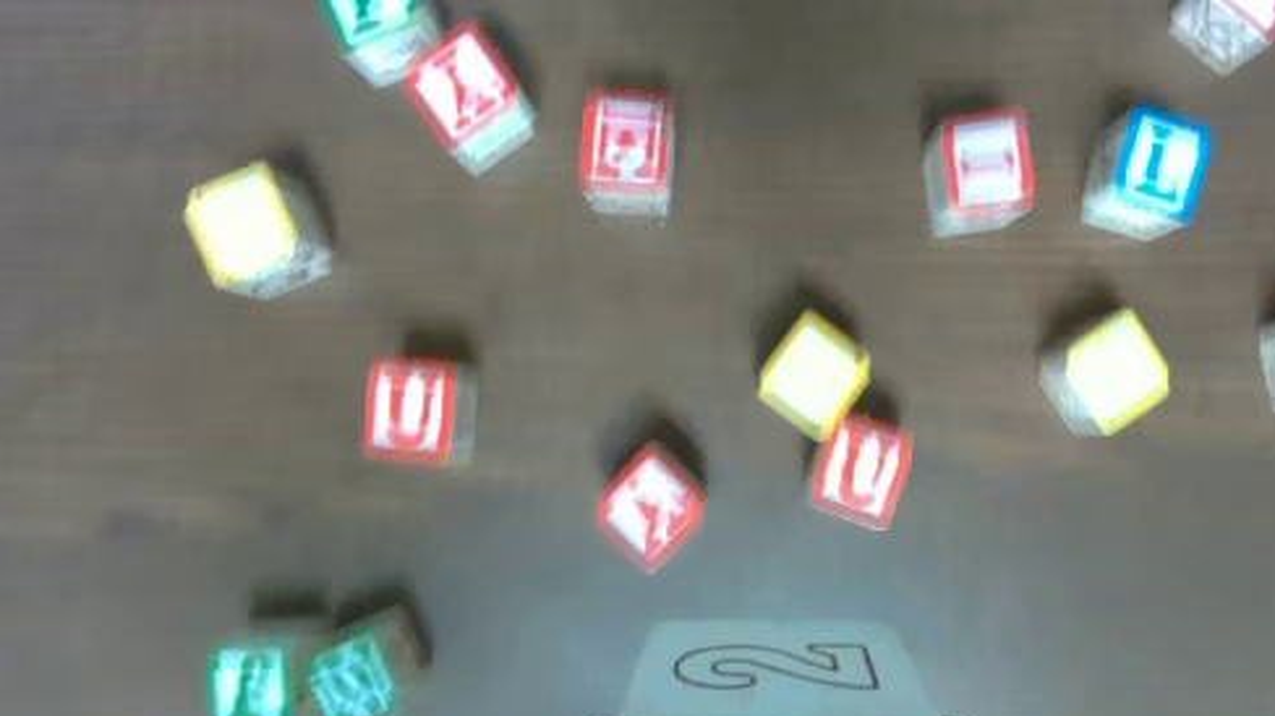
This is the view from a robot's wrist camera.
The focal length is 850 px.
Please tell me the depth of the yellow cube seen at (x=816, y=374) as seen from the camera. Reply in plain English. The range from the camera to the yellow cube seen at (x=816, y=374) is 30.1 centimeters.
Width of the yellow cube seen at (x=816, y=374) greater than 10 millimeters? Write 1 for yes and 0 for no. 1
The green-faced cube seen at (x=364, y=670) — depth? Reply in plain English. Relative to the camera, the green-faced cube seen at (x=364, y=670) sits at a depth of 30.4 centimeters.
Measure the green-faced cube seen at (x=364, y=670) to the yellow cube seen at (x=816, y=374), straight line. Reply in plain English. The green-faced cube seen at (x=364, y=670) and the yellow cube seen at (x=816, y=374) sit about 19.3 centimeters from each other.
